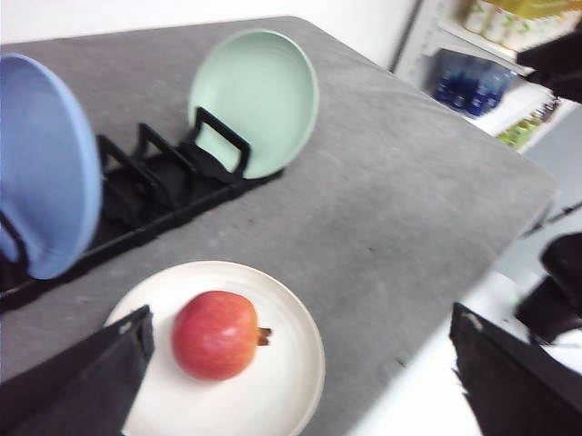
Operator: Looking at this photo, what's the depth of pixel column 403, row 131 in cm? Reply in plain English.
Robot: Looking through the camera, pixel column 403, row 131 is about 82.9 cm away.
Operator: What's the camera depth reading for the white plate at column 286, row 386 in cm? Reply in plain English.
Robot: The photo places the white plate at column 286, row 386 at a depth of 39.5 cm.
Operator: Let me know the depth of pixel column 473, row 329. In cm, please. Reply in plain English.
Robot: Relative to the camera, pixel column 473, row 329 sits at a depth of 10.7 cm.
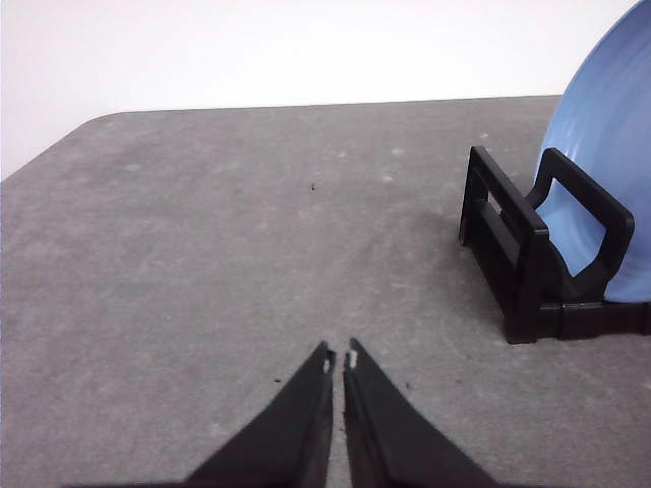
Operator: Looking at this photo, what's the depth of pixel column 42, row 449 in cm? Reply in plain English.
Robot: Looking through the camera, pixel column 42, row 449 is about 23.2 cm away.
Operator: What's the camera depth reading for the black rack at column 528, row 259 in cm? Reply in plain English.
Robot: The photo places the black rack at column 528, row 259 at a depth of 24.8 cm.
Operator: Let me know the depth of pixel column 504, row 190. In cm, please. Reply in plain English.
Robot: Relative to the camera, pixel column 504, row 190 sits at a depth of 27.8 cm.
